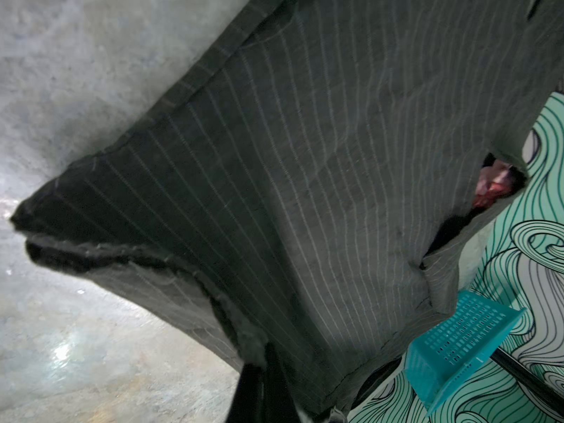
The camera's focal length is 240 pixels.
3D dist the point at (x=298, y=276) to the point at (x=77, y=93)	20 cm
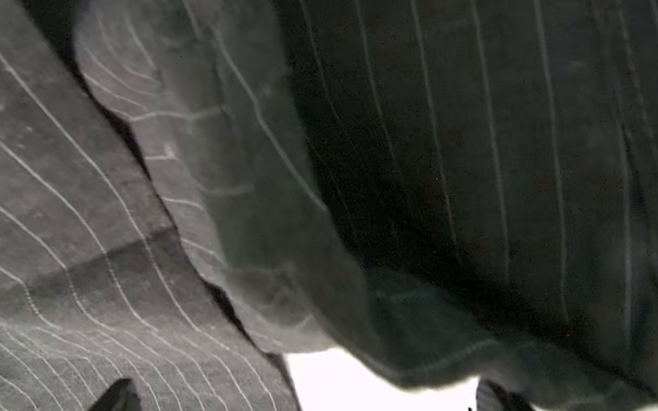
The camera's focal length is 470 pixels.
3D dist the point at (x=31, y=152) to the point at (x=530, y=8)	12 cm
